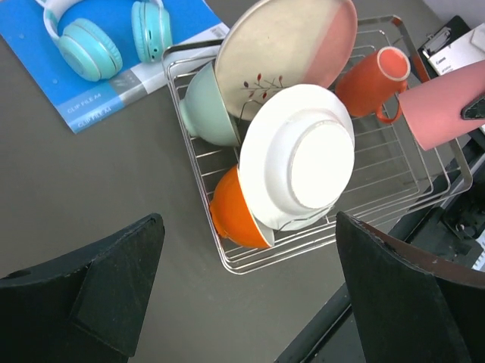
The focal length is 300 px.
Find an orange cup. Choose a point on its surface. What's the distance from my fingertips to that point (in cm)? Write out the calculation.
Where the fingertips would meet: at (248, 220), depth: about 14.9 cm
Orange cup: at (380, 76), depth: about 43.3 cm
Ahead = object depth - fingertip depth = 43.3 - 14.9 = 28.4 cm
Right of the fingertips: about 19.6 cm
Down from the fingertips: about -17.6 cm
Straight-line distance = sqrt(ahead^2 + right^2 + down^2) = sqrt(28.4^2 + 19.6^2 + (-17.6)^2) = 38.7 cm
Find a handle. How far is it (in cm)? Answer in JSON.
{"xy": [380, 113], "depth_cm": 51.2}
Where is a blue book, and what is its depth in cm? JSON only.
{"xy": [83, 102], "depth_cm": 44.3}
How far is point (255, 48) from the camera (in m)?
0.366
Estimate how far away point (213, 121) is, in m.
0.371
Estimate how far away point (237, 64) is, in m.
0.376
